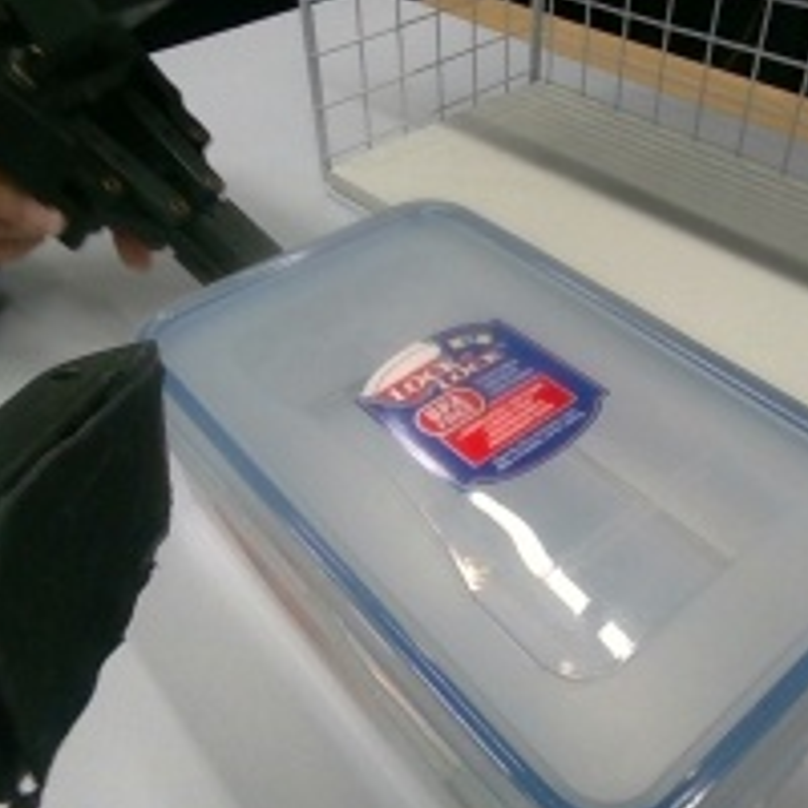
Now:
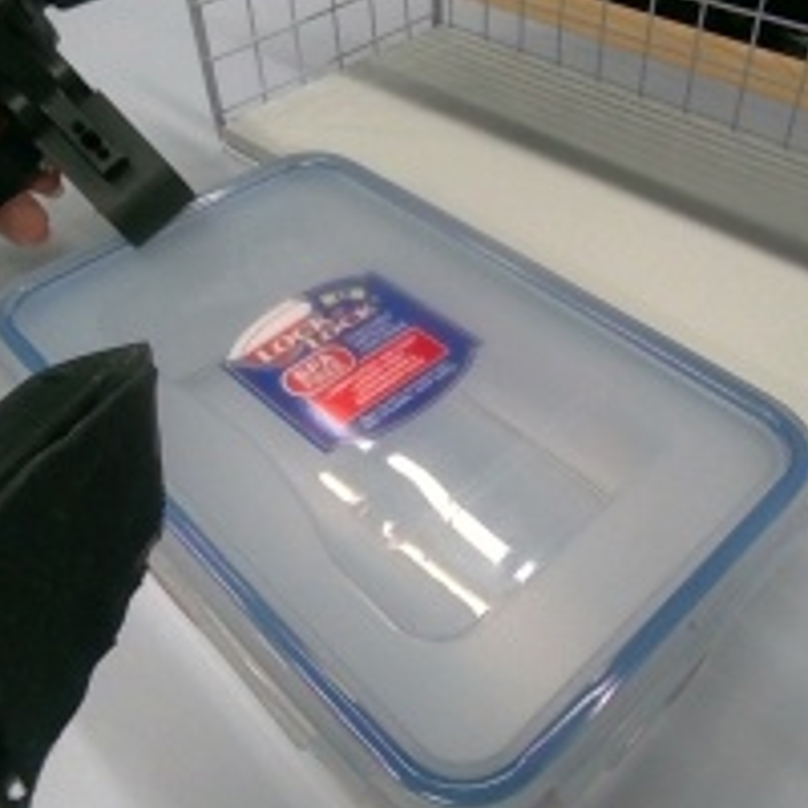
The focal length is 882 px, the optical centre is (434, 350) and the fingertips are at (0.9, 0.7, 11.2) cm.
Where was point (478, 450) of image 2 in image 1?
[604, 500]
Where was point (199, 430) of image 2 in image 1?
[332, 460]
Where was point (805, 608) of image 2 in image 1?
out of view
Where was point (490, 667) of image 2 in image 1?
[627, 712]
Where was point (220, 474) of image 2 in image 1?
[355, 504]
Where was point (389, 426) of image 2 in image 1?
[521, 468]
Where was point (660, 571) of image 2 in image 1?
[799, 630]
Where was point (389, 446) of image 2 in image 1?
[522, 488]
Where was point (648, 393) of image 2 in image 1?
[773, 454]
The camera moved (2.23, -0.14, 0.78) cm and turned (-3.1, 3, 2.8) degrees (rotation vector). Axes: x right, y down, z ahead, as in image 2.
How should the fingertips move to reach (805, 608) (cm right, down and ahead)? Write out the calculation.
In image 1: out of view, so can't triangulate
Depth by eye ≈ 24.0 cm
Right of the camera = (x - centre x) * depth / focal length = (805 - 434) * 24.0 / 882 = 10.1 cm
Down from the camera = (y - centre y) * depth / focal length = (608 - 350) * 24.0 / 882 = 7.0 cm
Offset = (right, down, depth) - fingertips = (10.1, 7.0, 24.0) - (0.9, 0.7, 11.2) = (9.2, 6.3, 12.8) cm
Between the fingers? no
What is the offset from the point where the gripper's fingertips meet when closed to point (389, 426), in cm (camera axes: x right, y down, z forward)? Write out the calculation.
In image 1: (521, 468)
Lens distortion: small
Corrected for the turn = (521, 468) rotated by (3.1, -3, -2.8) degrees = (479, 416)
Parallax in x = 479 - 389 = 90 px
Pixels from centre = 479 - 434 = 45 px
Depth = (focal length * move right - pixels from centre * move ahead) / parallax = (882 * 2.23 - 45 * 0.78) / 90 = (1966.86 - 35.1) / 90 = 1931.76 / 90 = 21.5 cm
Right of the camera = (x - centre x) * depth / focal length = (389 - 434) * 21.5 / 882 = -1.1 cm
Down from the camera = (y - centre y) * depth / focal length = (426 - 350) * 21.5 / 882 = 1.9 cm
Offset = (right, down, depth) - fingertips = (-1.1, 1.9, 21.5) - (0.9, 0.7, 11.2) = (-2.0, 1.2, 10.3) cm
Between the fingers? no
